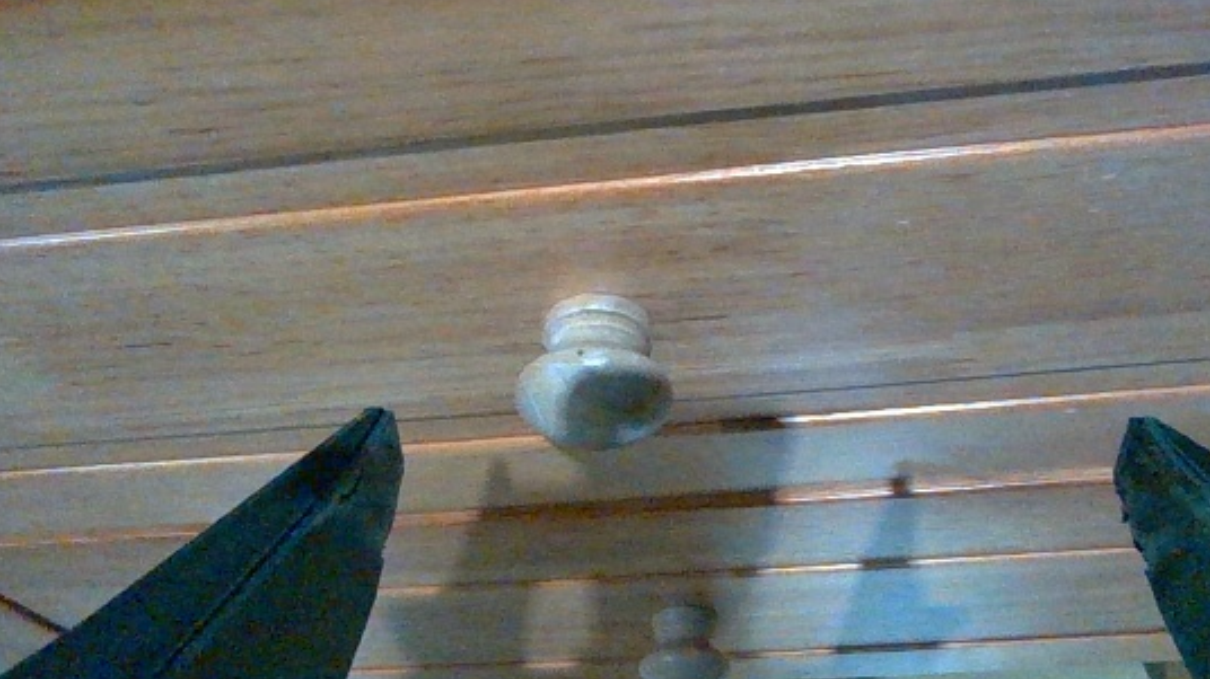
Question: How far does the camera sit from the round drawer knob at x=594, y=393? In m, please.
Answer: 0.129 m

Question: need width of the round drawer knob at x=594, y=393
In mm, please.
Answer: 20 mm

